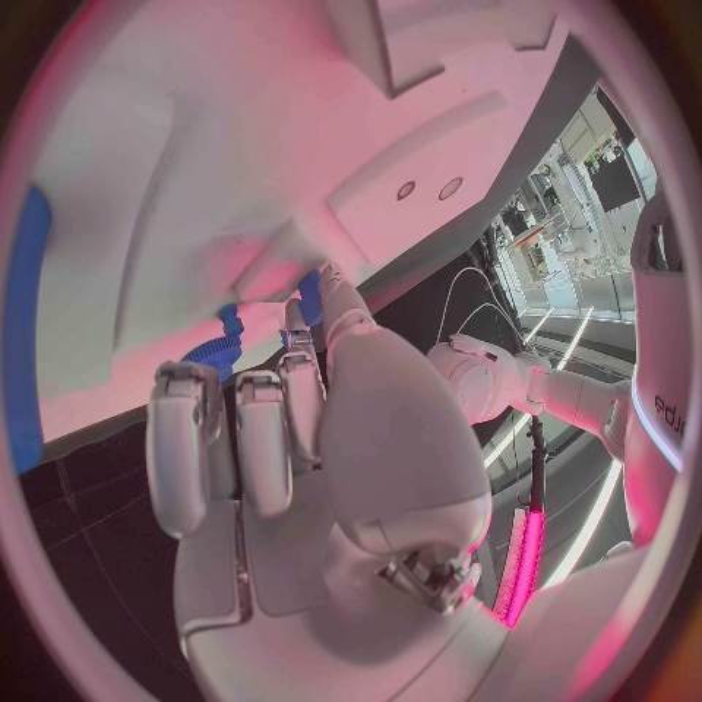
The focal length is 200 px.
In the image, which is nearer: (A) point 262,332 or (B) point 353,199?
(B) point 353,199

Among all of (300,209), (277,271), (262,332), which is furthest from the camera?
(262,332)

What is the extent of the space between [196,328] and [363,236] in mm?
124

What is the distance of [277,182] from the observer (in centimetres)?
6.3

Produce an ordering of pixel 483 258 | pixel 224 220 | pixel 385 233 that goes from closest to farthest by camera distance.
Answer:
pixel 224 220 → pixel 385 233 → pixel 483 258

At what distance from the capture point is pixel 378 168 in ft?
0.26

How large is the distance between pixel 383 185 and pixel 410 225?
0.229ft

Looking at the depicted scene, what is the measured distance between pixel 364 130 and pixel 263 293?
9.3 cm

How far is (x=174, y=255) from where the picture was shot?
57mm

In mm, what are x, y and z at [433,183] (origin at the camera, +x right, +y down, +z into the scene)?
(58, -86, 103)

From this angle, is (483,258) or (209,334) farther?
(483,258)

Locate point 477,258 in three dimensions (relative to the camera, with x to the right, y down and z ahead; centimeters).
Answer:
(46.9, -26.1, 57.5)

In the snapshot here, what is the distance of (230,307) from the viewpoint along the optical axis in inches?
4.66

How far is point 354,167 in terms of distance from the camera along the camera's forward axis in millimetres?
76

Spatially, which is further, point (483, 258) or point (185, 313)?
point (483, 258)

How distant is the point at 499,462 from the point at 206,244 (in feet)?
13.43

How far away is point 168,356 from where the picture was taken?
113 millimetres

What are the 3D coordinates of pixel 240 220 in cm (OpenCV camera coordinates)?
(-4.2, -4.3, 6.8)

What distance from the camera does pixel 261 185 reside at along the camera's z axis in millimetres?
60

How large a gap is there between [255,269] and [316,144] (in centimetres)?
6.2

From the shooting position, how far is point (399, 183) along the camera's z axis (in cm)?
9.1

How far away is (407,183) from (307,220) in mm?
58

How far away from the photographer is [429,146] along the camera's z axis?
0.239 feet
